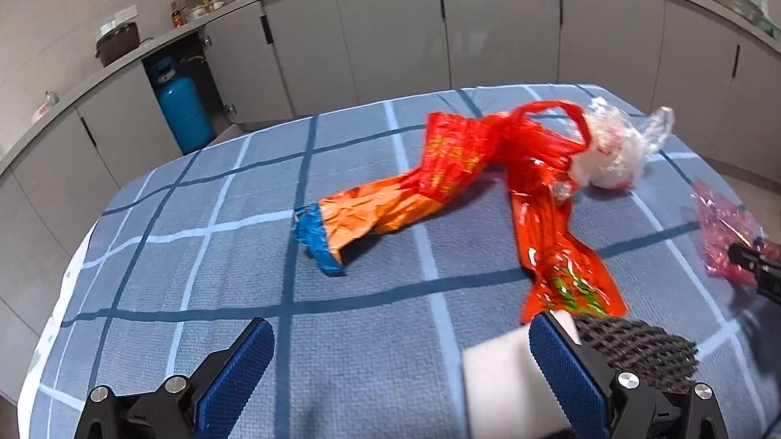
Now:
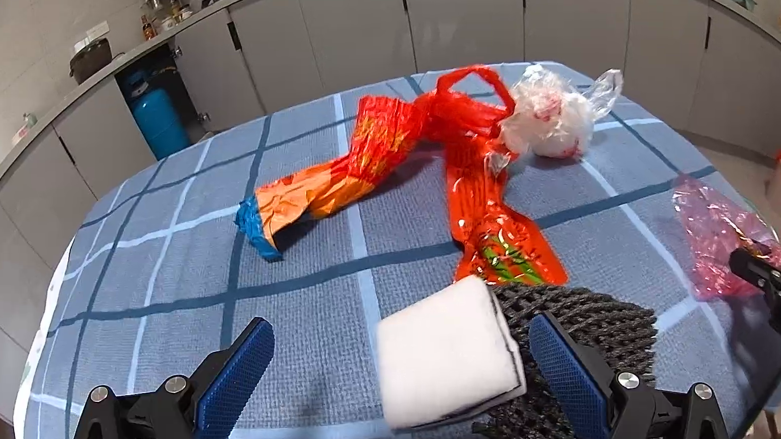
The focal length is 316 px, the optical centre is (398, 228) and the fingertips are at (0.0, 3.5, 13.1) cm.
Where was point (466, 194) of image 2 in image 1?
[532, 220]
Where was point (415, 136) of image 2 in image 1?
[487, 159]
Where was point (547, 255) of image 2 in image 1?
[609, 287]
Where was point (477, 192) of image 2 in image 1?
[544, 221]
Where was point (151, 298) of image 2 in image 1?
[189, 302]
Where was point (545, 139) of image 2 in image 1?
[605, 173]
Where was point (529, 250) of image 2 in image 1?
[593, 282]
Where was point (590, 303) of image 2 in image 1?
[647, 335]
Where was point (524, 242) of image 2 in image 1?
[589, 274]
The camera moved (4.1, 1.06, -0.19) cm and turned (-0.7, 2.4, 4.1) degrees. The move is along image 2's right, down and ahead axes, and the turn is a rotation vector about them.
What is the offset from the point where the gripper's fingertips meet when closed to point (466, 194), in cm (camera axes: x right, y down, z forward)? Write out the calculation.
In image 1: (532, 220)
Lens distortion: too large to triangulate
Depth by eye ≈ 23.0 cm
Right of the camera ≈ 5.1 cm
Down from the camera ≈ -2.6 cm
From the fingertips = (right, down, depth) - fingertips = (5.1, -2.6, 23.0) - (0.0, 3.5, 13.1) = (5.1, -6.1, 9.9) cm
If I closed now, would that point be between the fingertips? no
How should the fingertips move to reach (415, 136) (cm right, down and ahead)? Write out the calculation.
In image 1: (487, 159)
Lens distortion: small
Without the rotation = (487, 159) rotated by (0.7, -2.4, -4.1) degrees = (468, 150)
Shift in x = 468 - 415 = 53 px
Pixels from centre = 468 - 398 = 70 px
Depth = (focal length × move right - pixels from centre × move ahead) / shift = (316 × 4.1 - 70 × (-0.19)) / 53 = (1295.6 - (-13.3)) / 53 = 1308.9 / 53 = 24.7 cm
Right of the camera ≈ 1.3 cm
Down from the camera ≈ -7.4 cm
From the fingertips = (right, down, depth) - fingertips = (1.3, -7.4, 24.7) - (0.0, 3.5, 13.1) = (1.3, -10.9, 11.6) cm
If I closed now, would that point be between the fingertips? no
